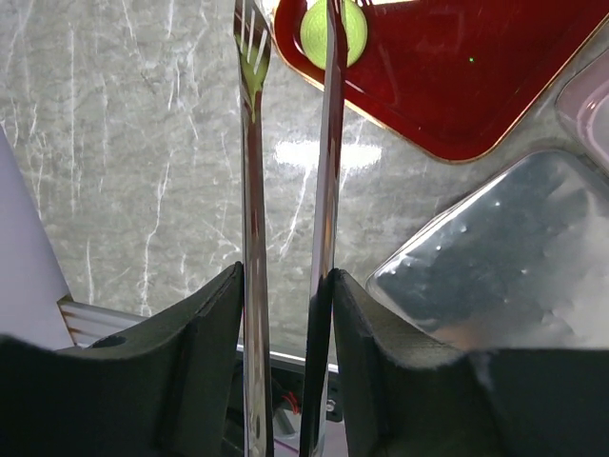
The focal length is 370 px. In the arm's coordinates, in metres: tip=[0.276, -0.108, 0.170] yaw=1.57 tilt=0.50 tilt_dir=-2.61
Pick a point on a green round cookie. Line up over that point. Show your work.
Green round cookie: pixel (314, 26)
Spot straight below the gripper: (354, 165)
Offset right in the image ≈ -0.029 m
Offset up in the image ≈ 0.096 m
Image right, in the arm's axes = (cos(yaw), sin(yaw)) = (cos(1.57), sin(1.57)) = (0.001, 1.000)
Image up, in the arm's axes = (-sin(yaw), cos(yaw)) = (-1.000, 0.001)
Move = offset right · image right + offset up · image up = -0.029 · (0.001, 1.000) + 0.096 · (-1.000, 0.001) = (-0.096, -0.029) m
New position = tip + move = (0.276, -0.108) + (-0.096, -0.029) = (0.180, -0.137) m
Distance to move = √((-0.096)² + (-0.029)²) = 0.100 m
Lined up before the move (within 0.02 m)? 0.100 ≥ 0.02, so no
